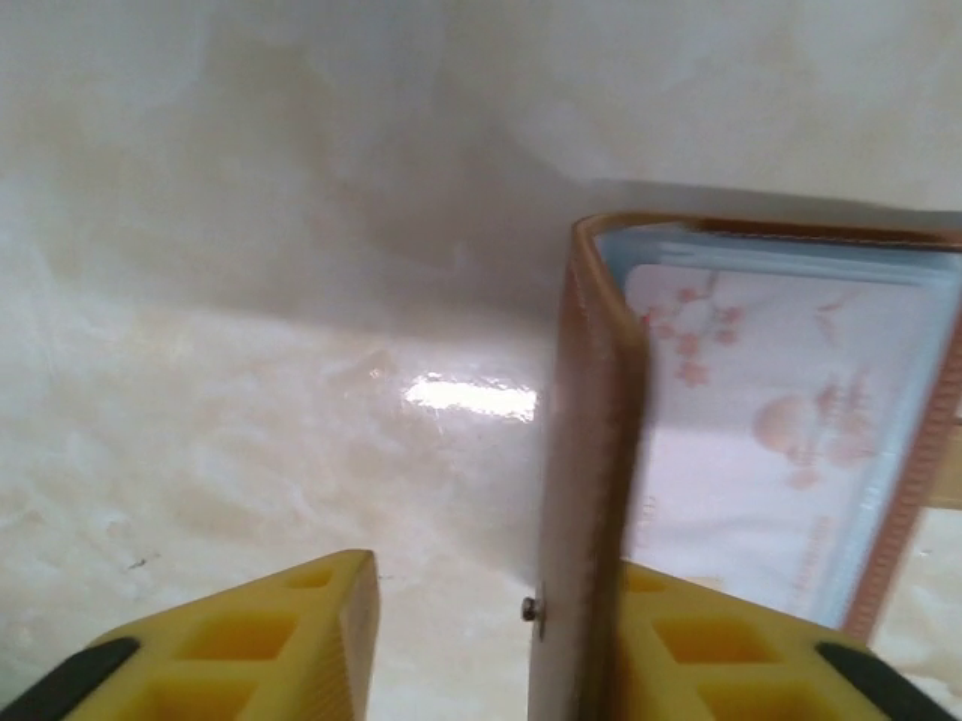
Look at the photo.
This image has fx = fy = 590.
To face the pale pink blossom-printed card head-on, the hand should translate 6.6 centimetres to the right and 1.6 centimetres up.
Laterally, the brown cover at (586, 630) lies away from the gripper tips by 1.3 centimetres to the right.
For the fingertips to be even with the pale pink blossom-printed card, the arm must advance 4.5 centimetres.
